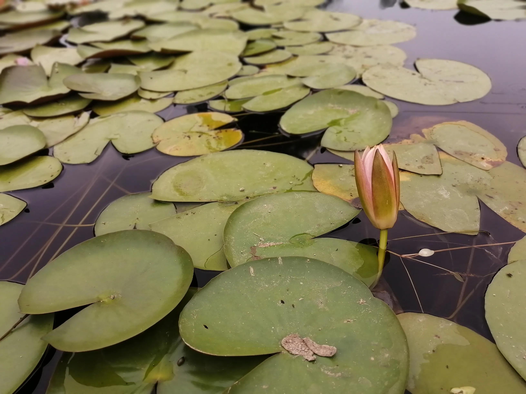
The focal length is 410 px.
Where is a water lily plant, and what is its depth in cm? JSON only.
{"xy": [378, 192], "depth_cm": 33.7}
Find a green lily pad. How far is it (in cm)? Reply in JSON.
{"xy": [110, 288], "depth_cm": 34.7}
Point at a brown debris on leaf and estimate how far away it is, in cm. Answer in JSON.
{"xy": [306, 347], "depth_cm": 29.2}
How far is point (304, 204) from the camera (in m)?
0.411
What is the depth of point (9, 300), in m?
0.363
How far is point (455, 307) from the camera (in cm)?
33.9
